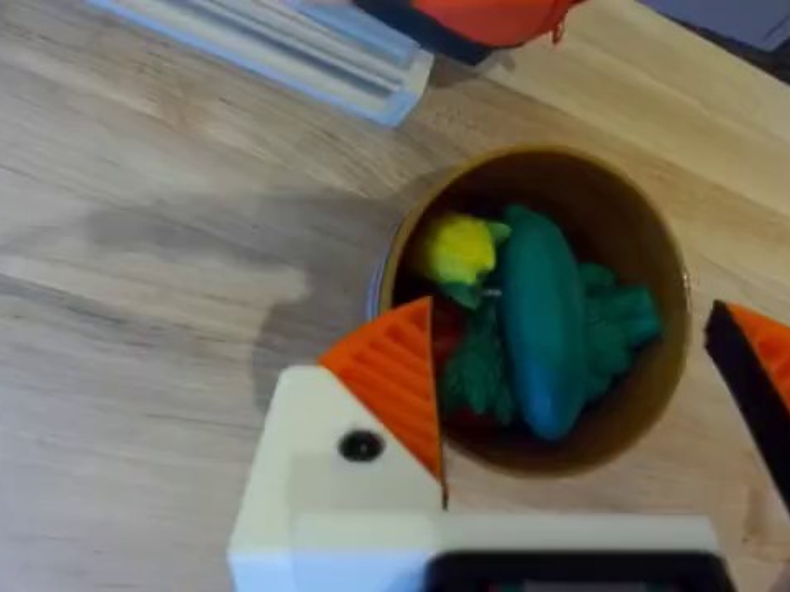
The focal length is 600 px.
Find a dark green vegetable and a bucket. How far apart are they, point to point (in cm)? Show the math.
Dark green vegetable: pixel (543, 337), depth: about 22.9 cm
Bucket: pixel (535, 305), depth: about 23.1 cm
Gap in the image plane: about 1.3 cm
Depth gap = 23.1 - 22.9 = 0.2 cm
Total distance = sqrt(gap in the image plane^2 + depth gap^2) = sqrt(1.3^2 + 0.2^2) = 1.3 cm
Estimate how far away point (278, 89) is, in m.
0.31
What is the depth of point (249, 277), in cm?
30.1
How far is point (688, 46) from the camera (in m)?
0.39
